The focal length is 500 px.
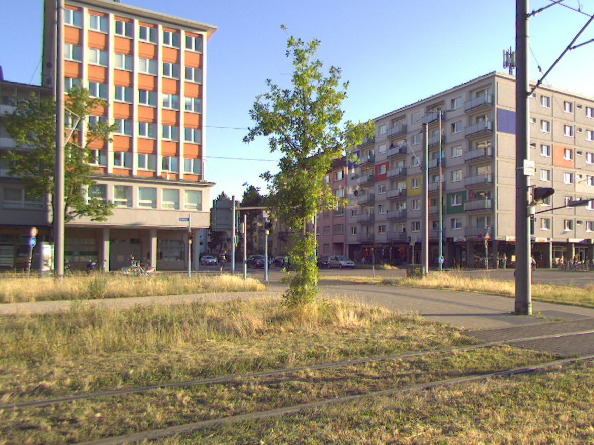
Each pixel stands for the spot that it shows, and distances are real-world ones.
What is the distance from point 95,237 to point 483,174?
4193 centimetres

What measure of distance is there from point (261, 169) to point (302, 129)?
118 cm

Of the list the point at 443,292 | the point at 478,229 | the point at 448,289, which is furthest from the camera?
the point at 478,229

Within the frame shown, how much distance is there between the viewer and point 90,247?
49834 mm

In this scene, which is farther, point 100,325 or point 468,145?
point 468,145

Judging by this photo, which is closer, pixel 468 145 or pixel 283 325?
pixel 283 325

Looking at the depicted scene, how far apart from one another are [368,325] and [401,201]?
6127 centimetres

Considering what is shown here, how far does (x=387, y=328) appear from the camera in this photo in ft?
30.0

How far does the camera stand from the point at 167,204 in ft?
153

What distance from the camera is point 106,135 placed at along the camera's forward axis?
38245 mm

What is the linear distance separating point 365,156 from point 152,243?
39400 millimetres

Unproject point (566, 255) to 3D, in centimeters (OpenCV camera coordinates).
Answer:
(3335, 397, 5992)

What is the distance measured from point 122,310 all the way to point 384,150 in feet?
211

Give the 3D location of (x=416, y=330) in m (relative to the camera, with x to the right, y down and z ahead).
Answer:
(2.13, 1.86, 8.70)

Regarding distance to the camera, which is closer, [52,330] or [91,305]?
[52,330]

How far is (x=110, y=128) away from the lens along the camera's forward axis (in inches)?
1777

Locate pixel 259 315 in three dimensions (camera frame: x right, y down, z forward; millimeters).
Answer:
(-765, 1861, 10371)

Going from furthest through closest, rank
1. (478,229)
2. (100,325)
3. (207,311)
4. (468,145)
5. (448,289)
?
(468,145) → (478,229) → (448,289) → (207,311) → (100,325)

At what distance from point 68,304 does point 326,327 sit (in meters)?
6.21

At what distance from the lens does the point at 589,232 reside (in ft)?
203

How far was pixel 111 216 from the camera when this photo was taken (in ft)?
145

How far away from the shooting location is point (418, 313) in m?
10.8

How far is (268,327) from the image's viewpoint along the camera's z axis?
9.18m
